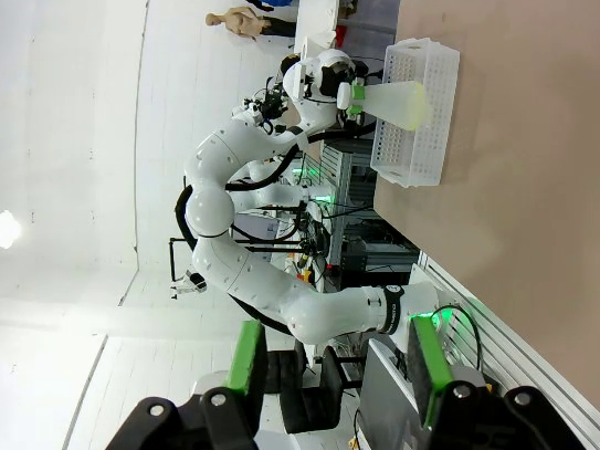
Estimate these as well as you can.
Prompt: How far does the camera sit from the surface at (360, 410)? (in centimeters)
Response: It's roughly 130.9 cm from the lens.

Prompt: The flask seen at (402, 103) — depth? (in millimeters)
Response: It's roughly 746 mm from the lens.

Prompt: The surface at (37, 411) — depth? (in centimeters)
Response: Maybe 255.5 cm.

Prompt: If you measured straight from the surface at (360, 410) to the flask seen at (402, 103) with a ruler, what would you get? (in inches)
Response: My estimate is 41.7 in.

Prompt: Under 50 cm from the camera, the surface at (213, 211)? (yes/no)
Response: No

